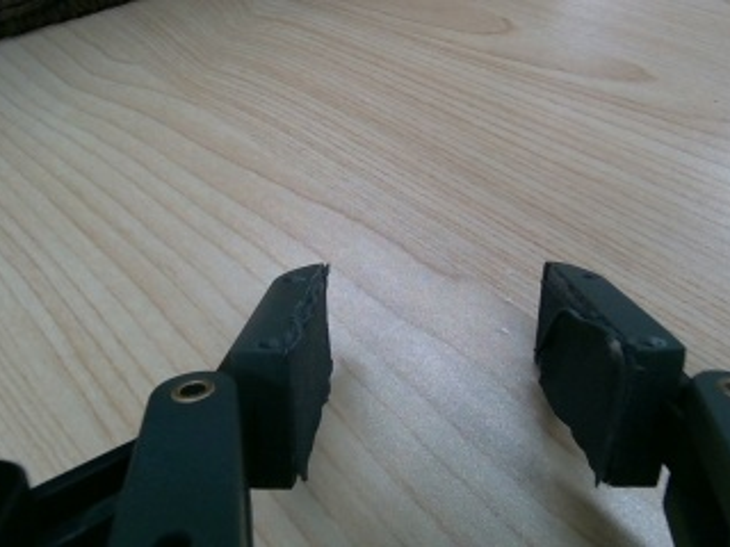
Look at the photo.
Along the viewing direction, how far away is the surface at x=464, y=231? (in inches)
approximately 6.9 inches
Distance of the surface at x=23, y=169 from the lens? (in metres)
approximately 0.231 metres
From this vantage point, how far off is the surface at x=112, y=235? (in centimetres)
approximately 19.6 centimetres
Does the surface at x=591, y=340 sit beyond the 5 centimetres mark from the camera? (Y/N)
Y
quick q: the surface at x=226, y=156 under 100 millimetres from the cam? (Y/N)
N
